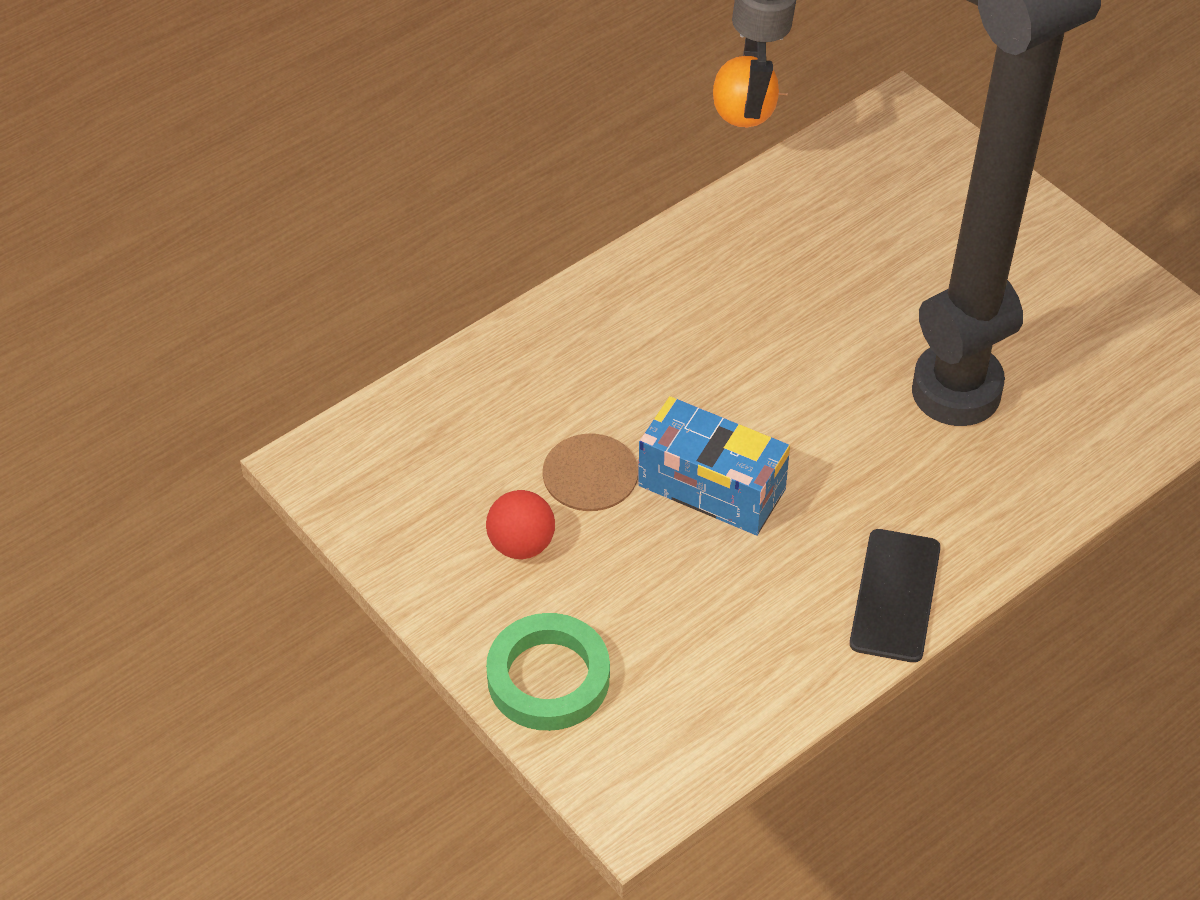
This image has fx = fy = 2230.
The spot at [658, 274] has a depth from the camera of 7.9 feet.
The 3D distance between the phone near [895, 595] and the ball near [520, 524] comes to 1.2 feet.
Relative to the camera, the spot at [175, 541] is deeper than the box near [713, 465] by 3.7 feet.
